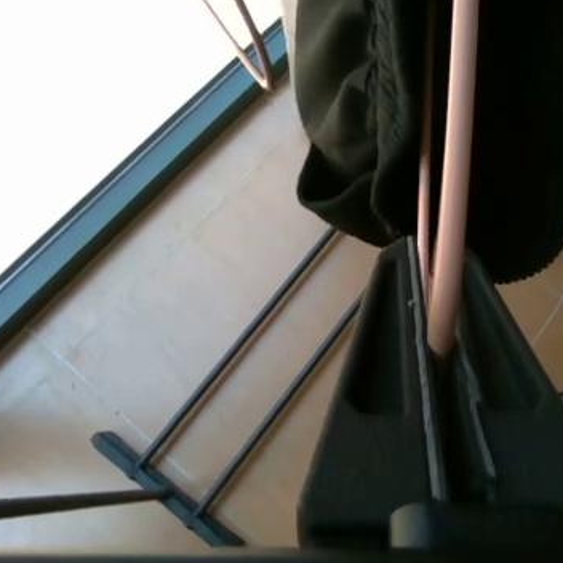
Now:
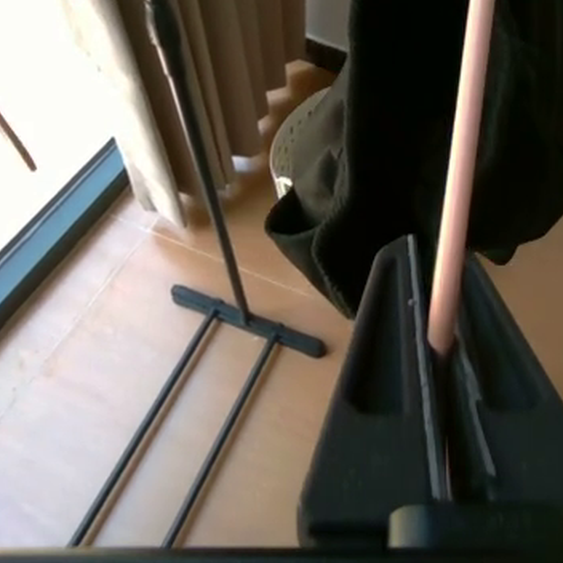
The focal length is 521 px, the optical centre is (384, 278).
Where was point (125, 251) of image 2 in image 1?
[277, 135]
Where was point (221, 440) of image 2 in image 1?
[336, 334]
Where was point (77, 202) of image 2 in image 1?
[241, 78]
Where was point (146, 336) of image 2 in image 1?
[284, 221]
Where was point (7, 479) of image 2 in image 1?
[156, 321]
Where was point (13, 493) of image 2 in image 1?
[159, 335]
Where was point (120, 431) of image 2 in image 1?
[250, 303]
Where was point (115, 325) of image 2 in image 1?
[259, 205]
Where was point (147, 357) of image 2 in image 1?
[283, 242]
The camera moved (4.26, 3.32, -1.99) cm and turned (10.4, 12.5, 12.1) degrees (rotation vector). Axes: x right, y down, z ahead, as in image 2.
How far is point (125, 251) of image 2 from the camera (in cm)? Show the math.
Match in image 1: (277, 135)
Lens distortion: small
Without the rotation = (277, 135) rotated by (-10.4, -12.5, -12.1) degrees = (137, 264)
Parallax in y = 264 - 251 = 13 px
Pixels from centre = 264 - 278 = -14 px
Depth = (focal length * move down - pixels from centre * move ahead) / parallax = (521 * 3.32 - (-14) * (-1.99)) / 13 = (1729.72 - 27.86) / 13 = 1701.86 / 13 = 130.9 cm
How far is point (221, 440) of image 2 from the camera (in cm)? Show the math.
Match in image 1: (336, 334)
Lens distortion: small
Without the rotation = (336, 334) rotated by (-10.4, -12.5, -12.1) degrees = (238, 459)
Parallax in y = 459 - 440 = 19 px
Pixels from centre = 459 - 278 = 181 px
Depth = (focal length * move down - pixels from centre * move ahead) / parallax = (521 * 3.32 - 181 * (-1.99)) / 19 = (1729.72 - (-360.19)) / 19 = 2089.91 / 19 = 110.0 cm
